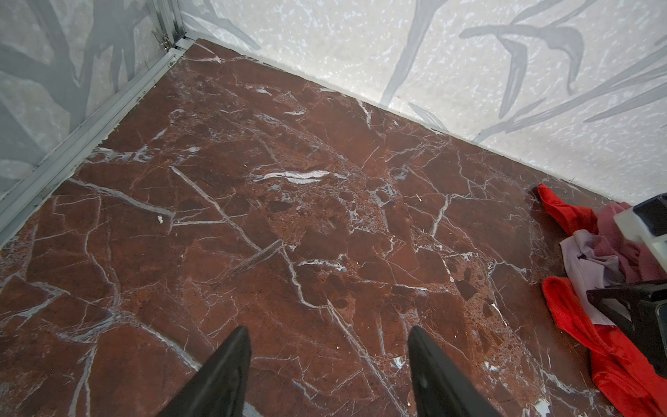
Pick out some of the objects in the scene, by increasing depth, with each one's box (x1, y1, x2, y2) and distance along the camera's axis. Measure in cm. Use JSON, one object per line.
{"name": "mauve cloth", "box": [560, 229, 616, 326], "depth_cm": 32.2}
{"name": "red cloth", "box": [538, 184, 598, 236], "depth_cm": 38.3}

